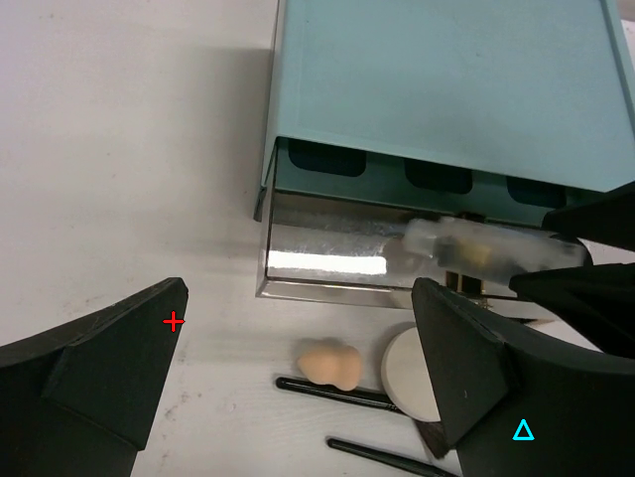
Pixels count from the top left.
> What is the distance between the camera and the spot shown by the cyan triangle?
Roughly 7.3 centimetres
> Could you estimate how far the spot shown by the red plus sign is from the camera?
Roughly 13.4 centimetres
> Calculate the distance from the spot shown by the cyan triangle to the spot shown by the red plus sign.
Roughly 10.9 centimetres
